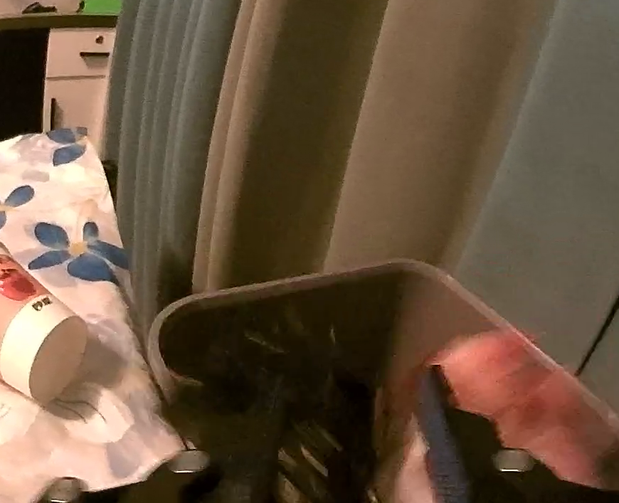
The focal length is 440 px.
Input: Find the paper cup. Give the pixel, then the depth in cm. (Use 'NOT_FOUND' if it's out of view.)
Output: column 10, row 334, 17 cm
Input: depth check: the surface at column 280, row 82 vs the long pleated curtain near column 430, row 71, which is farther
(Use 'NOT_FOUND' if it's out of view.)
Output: the surface at column 280, row 82
